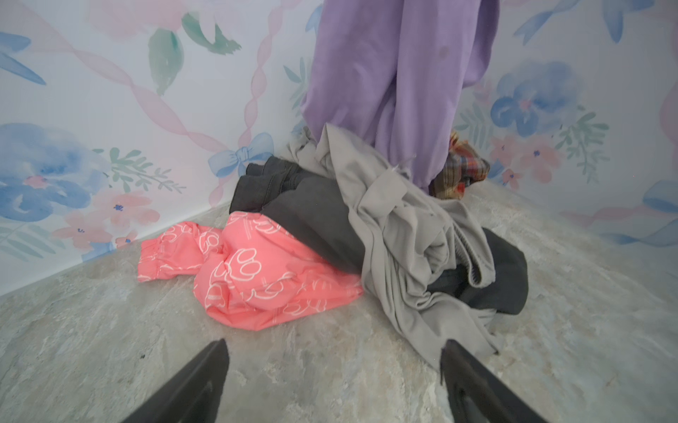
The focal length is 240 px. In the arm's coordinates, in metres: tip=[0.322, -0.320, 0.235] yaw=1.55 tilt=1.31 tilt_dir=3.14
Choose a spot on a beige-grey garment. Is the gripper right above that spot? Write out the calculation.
Beige-grey garment: at (417, 232)
Where the gripper would land: below the image
Error right in the image ≈ 0.102 m
Error up in the image ≈ 0.175 m
Image right, in the arm's axes = (cos(yaw), sin(yaw)) = (cos(1.55), sin(1.55)) = (0.021, 1.000)
Image up, in the arm's axes = (-sin(yaw), cos(yaw)) = (-1.000, 0.021)
Move = error right · image right + error up · image up = 0.102 · (0.021, 1.000) + 0.175 · (-1.000, 0.021) = (-0.173, 0.106) m
Target = tip + move = (0.322, -0.320) + (-0.173, 0.106) = (0.149, -0.214) m
Distance to move = √((-0.173)² + 0.106²) = 0.203 m
Lined up (within 0.02 m)? 0.203 ≥ 0.02, so no
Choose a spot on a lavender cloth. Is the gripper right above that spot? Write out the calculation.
Lavender cloth: at (408, 50)
Where the gripper would land: below the image
Error right in the image ≈ 0.088 m
Error up in the image ≈ 0.278 m
Image right, in the arm's axes = (cos(yaw), sin(yaw)) = (cos(1.55), sin(1.55)) = (0.021, 1.000)
Image up, in the arm's axes = (-sin(yaw), cos(yaw)) = (-1.000, 0.021)
Move = error right · image right + error up · image up = 0.088 · (0.021, 1.000) + 0.278 · (-1.000, 0.021) = (-0.276, 0.094) m
Target = tip + move = (0.322, -0.320) + (-0.276, 0.094) = (0.046, -0.226) m
Distance to move = √((-0.276)² + 0.094²) = 0.292 m
Lined up (within 0.02 m)? 0.292 ≥ 0.02, so no
